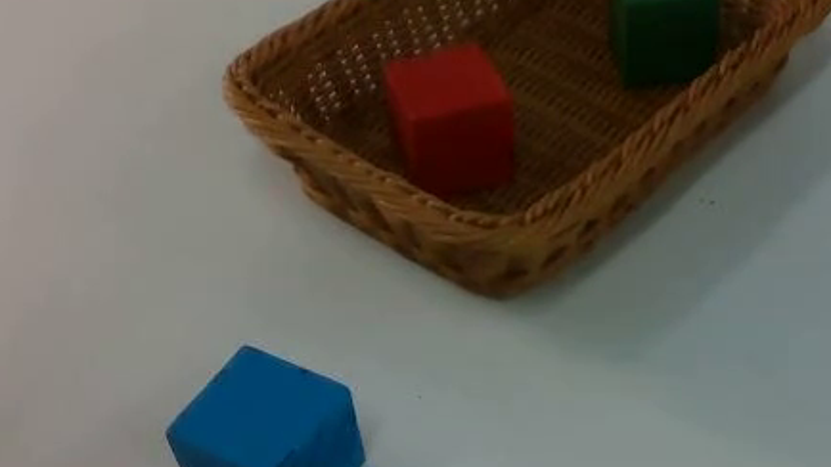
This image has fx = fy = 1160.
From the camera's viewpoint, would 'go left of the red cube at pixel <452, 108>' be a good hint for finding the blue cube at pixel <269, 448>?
yes

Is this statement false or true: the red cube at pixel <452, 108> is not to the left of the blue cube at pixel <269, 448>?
true

